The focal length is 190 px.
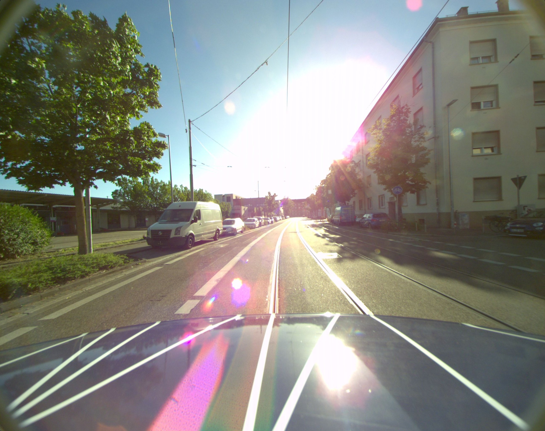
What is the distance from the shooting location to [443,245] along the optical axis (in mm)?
8772

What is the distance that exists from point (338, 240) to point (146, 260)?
396 inches

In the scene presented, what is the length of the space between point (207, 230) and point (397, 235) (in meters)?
12.5

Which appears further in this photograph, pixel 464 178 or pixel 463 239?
pixel 464 178

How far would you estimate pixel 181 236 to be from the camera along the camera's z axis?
914 cm

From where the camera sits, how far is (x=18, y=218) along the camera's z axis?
7.01m

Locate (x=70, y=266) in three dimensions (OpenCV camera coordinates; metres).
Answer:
(-5.41, 1.30, 5.10)

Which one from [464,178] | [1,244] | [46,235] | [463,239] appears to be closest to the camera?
[1,244]

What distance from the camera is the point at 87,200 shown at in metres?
27.7

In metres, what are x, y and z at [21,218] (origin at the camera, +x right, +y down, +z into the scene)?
(-9.21, 0.04, 7.00)

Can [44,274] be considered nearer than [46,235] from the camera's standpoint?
Yes

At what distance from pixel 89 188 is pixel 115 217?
108 feet

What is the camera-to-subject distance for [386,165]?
1440 centimetres

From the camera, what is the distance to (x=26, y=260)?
7.13m

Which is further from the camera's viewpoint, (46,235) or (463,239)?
(463,239)

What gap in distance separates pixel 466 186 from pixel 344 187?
51.7 ft

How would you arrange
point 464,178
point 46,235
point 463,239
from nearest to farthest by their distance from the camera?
point 46,235 → point 463,239 → point 464,178

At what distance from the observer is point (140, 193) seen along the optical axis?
1312 inches

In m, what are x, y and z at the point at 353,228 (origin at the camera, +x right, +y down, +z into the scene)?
(8.74, 1.20, 20.89)

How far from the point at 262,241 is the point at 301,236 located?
3.68 metres

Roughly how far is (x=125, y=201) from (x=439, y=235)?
4115cm

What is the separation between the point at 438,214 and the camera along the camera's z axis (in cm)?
1416

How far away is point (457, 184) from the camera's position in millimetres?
13467
